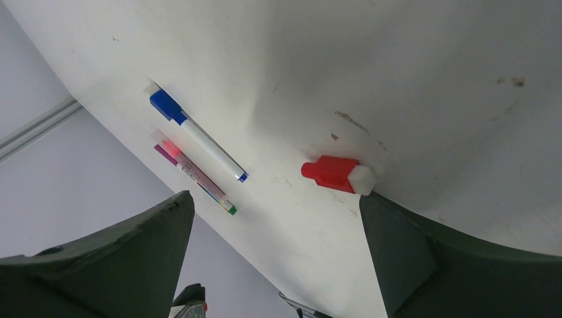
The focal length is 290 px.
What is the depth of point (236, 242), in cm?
58.3
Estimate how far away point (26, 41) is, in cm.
50.6
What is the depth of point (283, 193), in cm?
22.4
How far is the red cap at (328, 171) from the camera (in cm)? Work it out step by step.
True size ≈ 1.6 cm
Opposite edges: (326, 187), (331, 156)
Size in the image = √((331 - 326)² + (187 - 156)²) = 31 px
Depth = focal length × true size / size in the image = 290 × 1.6 / 31 = 15.0 cm
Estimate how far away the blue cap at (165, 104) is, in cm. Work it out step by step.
True size ≈ 3.2 cm
Opposite edges: (154, 93), (182, 121)
Size in the image = √((182 - 154)² + (121 - 93)²) = 40 px
Depth = focal length × true size / size in the image = 290 × 3.2 / 40 = 23.2 cm
